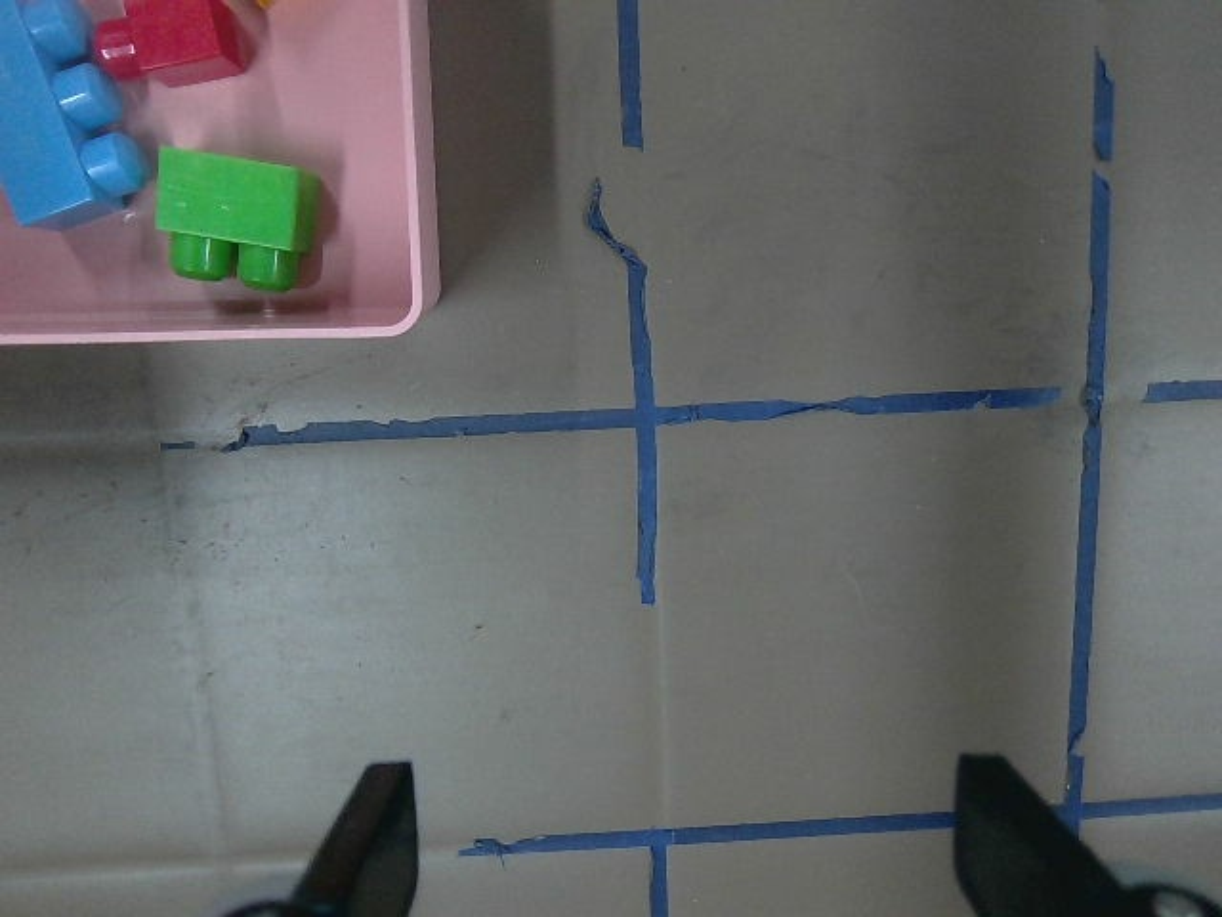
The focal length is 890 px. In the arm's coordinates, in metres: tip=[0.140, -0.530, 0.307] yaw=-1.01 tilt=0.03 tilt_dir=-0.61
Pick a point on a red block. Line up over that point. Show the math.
Red block: pixel (180, 42)
Spot straight below the gripper: (621, 510)
Gap right in the picture: about -0.196 m
Gap up in the picture: about 0.226 m
Picture right, in the arm's axes = (cos(yaw), sin(yaw)) = (cos(-1.01), sin(-1.01)) = (0.532, -0.847)
Picture up, in the arm's axes = (-sin(yaw), cos(yaw)) = (0.847, 0.532)
Move = gap right * picture right + gap up * picture up = -0.196 * (0.532, -0.847) + 0.226 * (0.847, 0.532) = (0.087, 0.286) m
Target = tip + move = (0.140, -0.530) + (0.087, 0.286) = (0.227, -0.244) m
Distance to move = sqrt(0.087^2 + 0.286^2) = 0.299 m
Lined up before the move (within 0.02 m)? 0.299 >= 0.02, so no
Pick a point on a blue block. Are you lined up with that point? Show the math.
Blue block: pixel (65, 176)
Spot straight below the gripper: (621, 510)
Gap right in the picture: about -0.251 m
Gap up in the picture: about 0.167 m
Picture right, in the arm's axes = (cos(yaw), sin(yaw)) = (cos(-1.01), sin(-1.01)) = (0.532, -0.847)
Picture up, in the arm's axes = (-sin(yaw), cos(yaw)) = (0.847, 0.532)
Move = gap right * picture right + gap up * picture up = -0.251 * (0.532, -0.847) + 0.167 * (0.847, 0.532) = (0.008, 0.301) m
Target = tip + move = (0.140, -0.530) + (0.008, 0.301) = (0.148, -0.229) m
Distance to move = sqrt(0.008^2 + 0.301^2) = 0.301 m
Lined up (within 0.02 m)? 0.301 >= 0.02, so no
